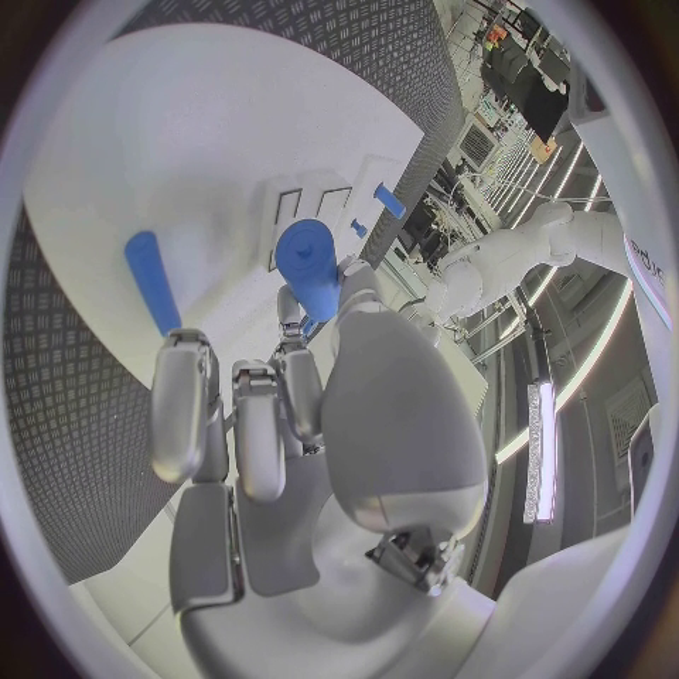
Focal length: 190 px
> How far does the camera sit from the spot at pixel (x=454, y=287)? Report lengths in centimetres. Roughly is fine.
I'd estimate 31 cm.
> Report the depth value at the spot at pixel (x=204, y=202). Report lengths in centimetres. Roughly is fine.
About 7 cm from the camera.
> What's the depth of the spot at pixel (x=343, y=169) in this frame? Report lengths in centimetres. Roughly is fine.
Estimated at 14 cm.
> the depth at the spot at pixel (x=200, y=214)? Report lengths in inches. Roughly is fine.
Roughly 3 in from the viewpoint.
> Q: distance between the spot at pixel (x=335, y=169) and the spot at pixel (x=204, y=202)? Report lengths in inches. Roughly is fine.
The distance is about 4 in.
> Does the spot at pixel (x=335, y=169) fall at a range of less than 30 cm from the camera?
yes
